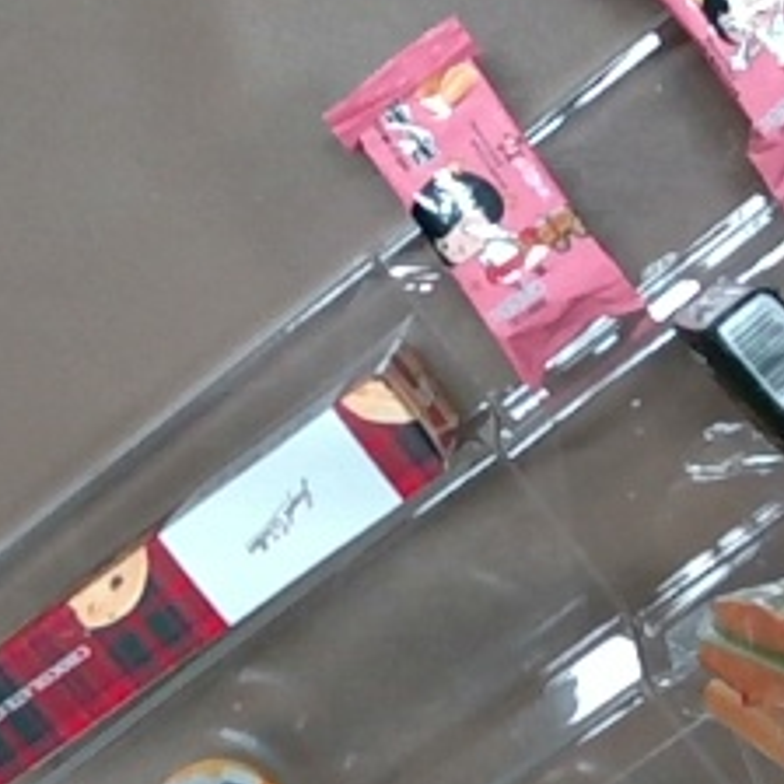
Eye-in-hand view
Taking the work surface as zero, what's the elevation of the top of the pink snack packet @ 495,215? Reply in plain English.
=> Its top is 6.7 centimetres up.
